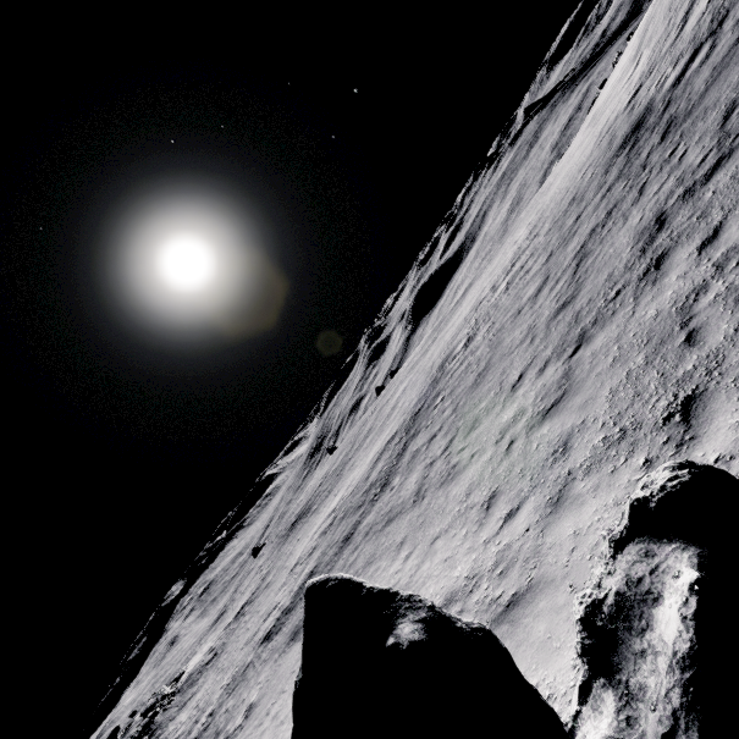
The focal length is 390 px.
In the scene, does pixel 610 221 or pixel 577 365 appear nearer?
pixel 577 365

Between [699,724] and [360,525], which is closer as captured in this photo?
[699,724]

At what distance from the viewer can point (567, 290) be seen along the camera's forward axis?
36.8 ft

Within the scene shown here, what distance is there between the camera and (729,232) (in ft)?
20.8

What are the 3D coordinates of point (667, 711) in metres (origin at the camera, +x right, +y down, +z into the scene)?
(1.83, 2.09, 2.43)

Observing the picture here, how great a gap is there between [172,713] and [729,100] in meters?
44.3

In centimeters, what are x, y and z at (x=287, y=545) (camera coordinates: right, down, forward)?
(-747, 1618, 3620)

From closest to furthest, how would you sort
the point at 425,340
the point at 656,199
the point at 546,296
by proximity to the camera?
the point at 656,199 < the point at 546,296 < the point at 425,340

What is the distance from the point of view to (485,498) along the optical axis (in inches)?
329

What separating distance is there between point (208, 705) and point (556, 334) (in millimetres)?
26619

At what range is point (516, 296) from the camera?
16.2 m

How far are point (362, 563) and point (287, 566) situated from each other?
1796 cm

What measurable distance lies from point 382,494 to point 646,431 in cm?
1267

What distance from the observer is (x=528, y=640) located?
471 cm

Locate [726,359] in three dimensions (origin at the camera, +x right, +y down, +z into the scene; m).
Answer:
(4.50, -0.13, 4.95)

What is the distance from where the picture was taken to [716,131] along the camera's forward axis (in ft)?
27.9

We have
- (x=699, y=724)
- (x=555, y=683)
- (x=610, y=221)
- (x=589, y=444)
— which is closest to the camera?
(x=699, y=724)

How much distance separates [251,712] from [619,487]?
1415 centimetres

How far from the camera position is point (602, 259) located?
33.4ft

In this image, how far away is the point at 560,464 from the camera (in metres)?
6.75

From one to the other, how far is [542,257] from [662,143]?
17.5ft

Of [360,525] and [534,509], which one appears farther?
[360,525]

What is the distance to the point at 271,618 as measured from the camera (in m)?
21.5
